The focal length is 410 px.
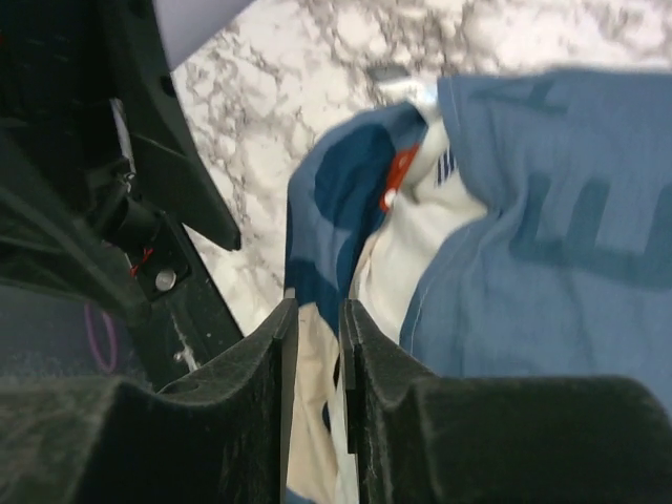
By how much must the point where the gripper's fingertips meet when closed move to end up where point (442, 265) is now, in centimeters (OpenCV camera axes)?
(5.3, -1.3, 3.4)

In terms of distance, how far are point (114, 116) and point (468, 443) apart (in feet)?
0.763

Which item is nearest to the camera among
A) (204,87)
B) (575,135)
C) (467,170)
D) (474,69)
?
(575,135)

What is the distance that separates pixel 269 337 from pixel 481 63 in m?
0.487

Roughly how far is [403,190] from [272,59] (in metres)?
0.444

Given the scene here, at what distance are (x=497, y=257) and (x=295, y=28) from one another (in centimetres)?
56.5

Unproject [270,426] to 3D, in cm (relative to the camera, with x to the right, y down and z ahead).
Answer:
(-1.2, 3.2, 7.5)

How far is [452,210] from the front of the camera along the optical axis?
0.739 feet

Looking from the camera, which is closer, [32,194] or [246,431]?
[246,431]

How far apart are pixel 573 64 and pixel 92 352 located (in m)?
0.665

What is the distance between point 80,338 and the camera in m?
0.543

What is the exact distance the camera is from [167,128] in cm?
18.3

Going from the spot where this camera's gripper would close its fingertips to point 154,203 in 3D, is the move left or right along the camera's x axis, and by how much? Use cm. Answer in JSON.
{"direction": "left", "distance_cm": 9.0}

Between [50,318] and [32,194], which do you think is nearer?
[32,194]

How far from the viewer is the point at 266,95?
0.580 m

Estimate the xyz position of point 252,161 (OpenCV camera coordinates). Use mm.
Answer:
(-113, -123, 548)

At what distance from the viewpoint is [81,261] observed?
0.153 metres

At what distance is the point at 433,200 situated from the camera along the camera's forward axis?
0.243 metres

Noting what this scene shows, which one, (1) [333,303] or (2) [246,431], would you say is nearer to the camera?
(2) [246,431]

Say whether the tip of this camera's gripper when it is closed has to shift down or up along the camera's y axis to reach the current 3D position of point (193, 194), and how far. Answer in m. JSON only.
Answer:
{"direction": "up", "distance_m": 0.046}

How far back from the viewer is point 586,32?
0.450 metres

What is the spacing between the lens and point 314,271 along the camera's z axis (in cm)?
24.0

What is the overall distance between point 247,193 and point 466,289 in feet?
1.363

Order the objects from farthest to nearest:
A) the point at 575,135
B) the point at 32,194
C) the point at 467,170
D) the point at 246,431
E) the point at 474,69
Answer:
the point at 474,69
the point at 467,170
the point at 575,135
the point at 32,194
the point at 246,431

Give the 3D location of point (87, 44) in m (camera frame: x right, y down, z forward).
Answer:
(-0.108, -0.090, 0.176)

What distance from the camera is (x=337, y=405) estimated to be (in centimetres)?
23.3

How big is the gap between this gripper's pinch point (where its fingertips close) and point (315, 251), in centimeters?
9.4
